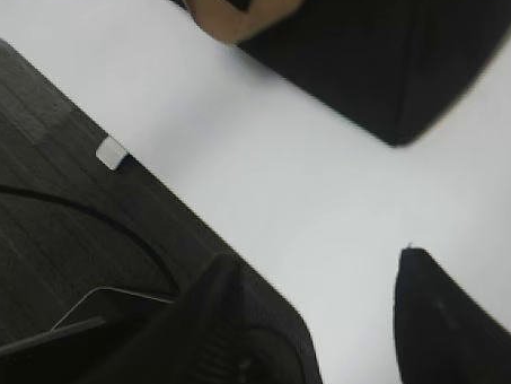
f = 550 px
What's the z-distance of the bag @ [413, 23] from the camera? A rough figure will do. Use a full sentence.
The bag @ [413, 23] sits 270 millimetres from the camera.

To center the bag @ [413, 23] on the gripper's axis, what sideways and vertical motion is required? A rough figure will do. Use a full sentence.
Before approaching the bag @ [413, 23], the arm must first move 49 millimetres to the right and 32 millimetres up.

